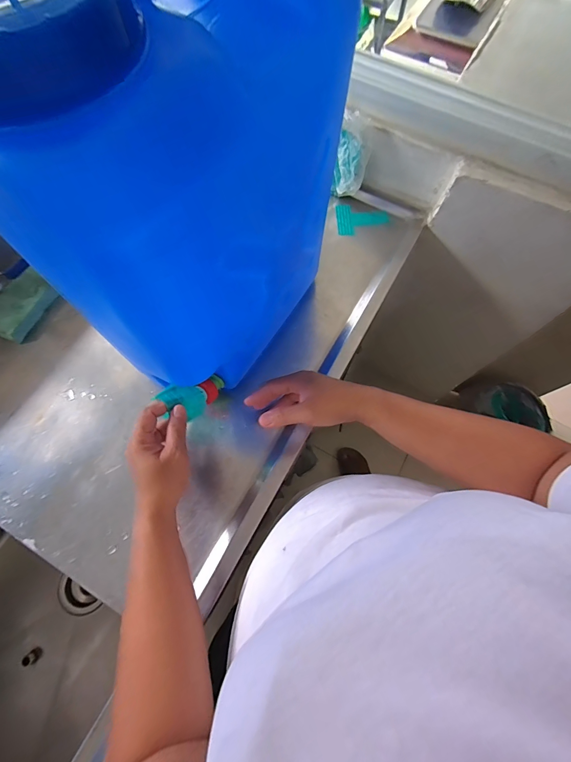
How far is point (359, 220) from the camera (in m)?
0.63
